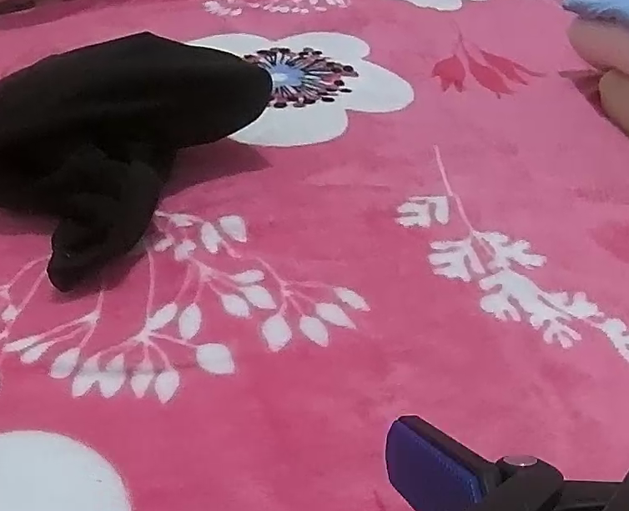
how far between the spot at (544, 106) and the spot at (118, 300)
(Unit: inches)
17.1
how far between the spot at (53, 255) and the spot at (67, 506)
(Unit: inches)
5.6
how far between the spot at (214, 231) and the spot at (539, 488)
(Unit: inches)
10.7
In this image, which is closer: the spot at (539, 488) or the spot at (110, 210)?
spot at (539, 488)
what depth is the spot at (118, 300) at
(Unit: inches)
11.5
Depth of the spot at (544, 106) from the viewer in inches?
21.6
